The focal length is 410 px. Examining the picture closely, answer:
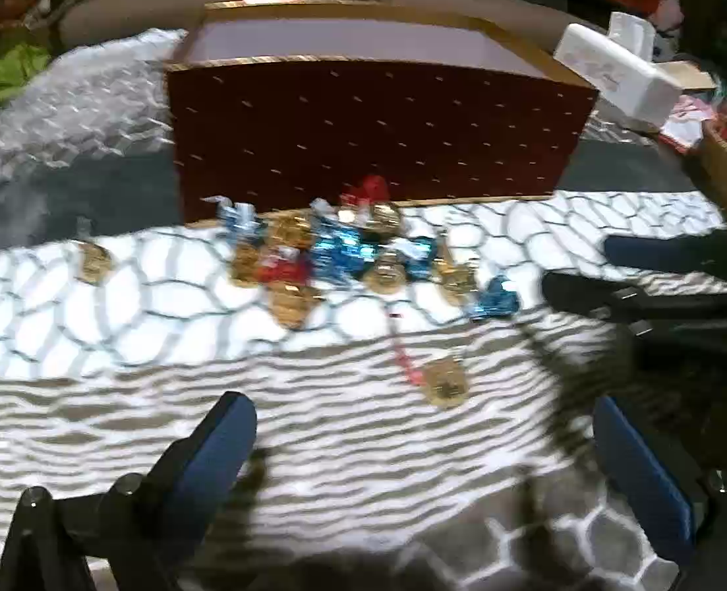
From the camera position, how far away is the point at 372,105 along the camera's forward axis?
0.167 metres

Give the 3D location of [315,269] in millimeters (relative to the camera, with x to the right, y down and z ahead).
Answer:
(-22, -11, 181)

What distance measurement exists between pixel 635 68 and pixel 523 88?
1.083ft

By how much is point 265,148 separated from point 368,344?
0.324 feet

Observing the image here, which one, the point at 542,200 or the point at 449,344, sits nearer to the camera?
the point at 449,344

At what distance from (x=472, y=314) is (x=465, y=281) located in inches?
0.75

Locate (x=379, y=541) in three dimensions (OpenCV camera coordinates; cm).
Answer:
(0.2, 8.2, 11.9)

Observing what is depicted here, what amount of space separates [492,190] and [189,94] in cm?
17.3

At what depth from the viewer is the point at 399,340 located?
17.2cm

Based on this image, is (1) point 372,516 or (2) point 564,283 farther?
(2) point 564,283

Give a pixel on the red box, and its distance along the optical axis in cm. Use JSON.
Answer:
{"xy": [375, 134], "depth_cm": 18.0}

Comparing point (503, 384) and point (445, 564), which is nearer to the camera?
point (445, 564)

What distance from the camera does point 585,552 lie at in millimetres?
115

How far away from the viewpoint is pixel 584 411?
0.506ft

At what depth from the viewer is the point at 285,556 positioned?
0.370 feet

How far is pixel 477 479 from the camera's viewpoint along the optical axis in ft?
0.444

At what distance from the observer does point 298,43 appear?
0.859ft

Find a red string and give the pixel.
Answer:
(405, 361)

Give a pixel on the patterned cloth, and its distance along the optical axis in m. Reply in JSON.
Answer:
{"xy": [97, 339], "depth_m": 0.153}

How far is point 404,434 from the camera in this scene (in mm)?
145
